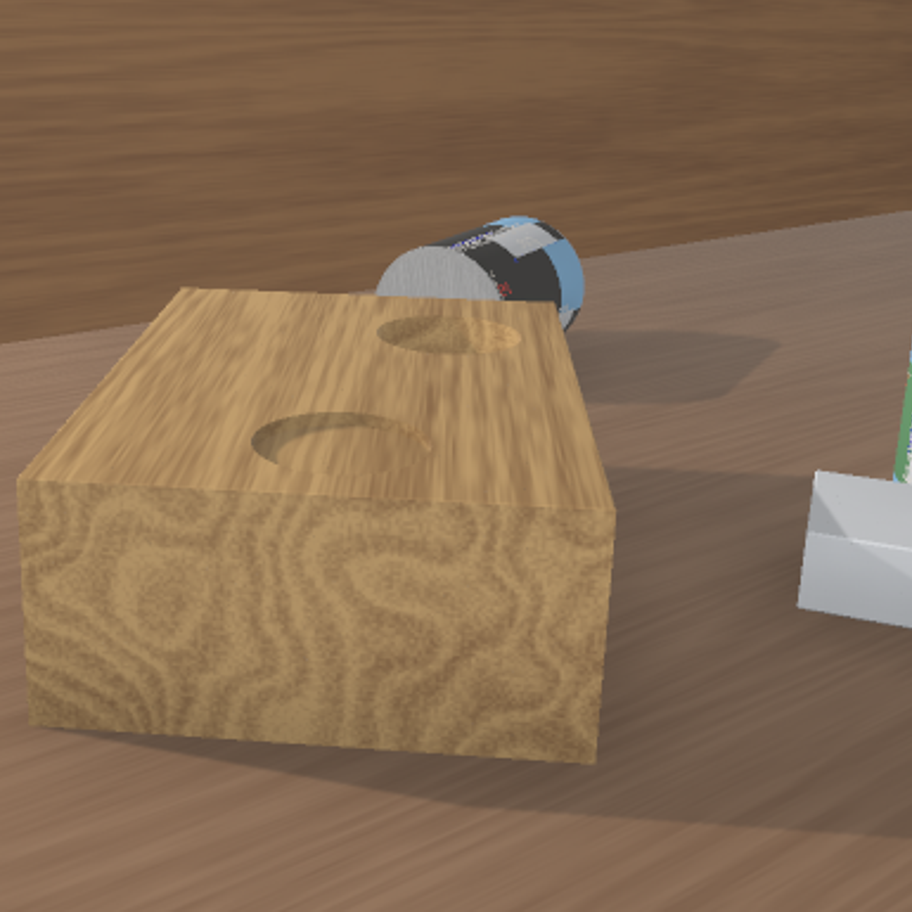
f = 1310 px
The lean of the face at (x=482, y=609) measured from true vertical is 0 deg.
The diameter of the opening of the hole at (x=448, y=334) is 0.05 meters.
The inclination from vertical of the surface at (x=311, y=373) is 90 deg.
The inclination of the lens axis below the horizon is 21 deg.
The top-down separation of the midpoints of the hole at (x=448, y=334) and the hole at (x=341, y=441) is 0.12 meters.
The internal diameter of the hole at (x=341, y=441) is 0.05 meters.
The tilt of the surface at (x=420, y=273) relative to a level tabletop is 90 deg.
